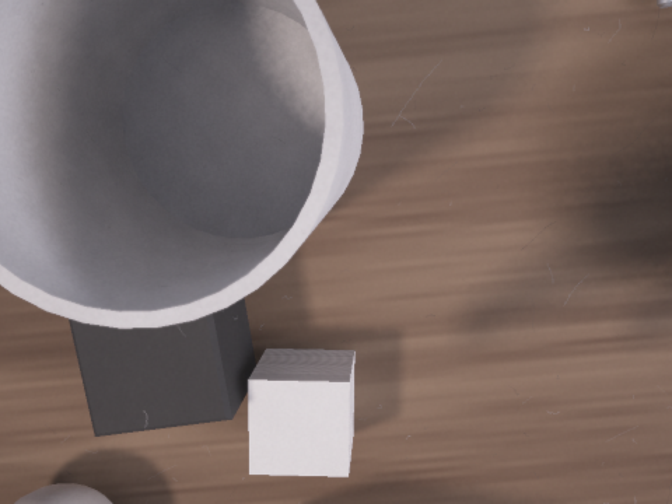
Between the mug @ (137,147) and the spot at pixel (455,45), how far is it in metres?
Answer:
About 0.101 m
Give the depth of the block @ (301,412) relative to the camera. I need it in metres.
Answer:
About 0.188 m
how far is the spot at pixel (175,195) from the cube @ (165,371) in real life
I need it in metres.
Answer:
About 0.056 m
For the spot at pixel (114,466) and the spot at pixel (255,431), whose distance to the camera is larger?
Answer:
The spot at pixel (114,466)
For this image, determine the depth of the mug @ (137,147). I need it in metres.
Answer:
About 0.204 m
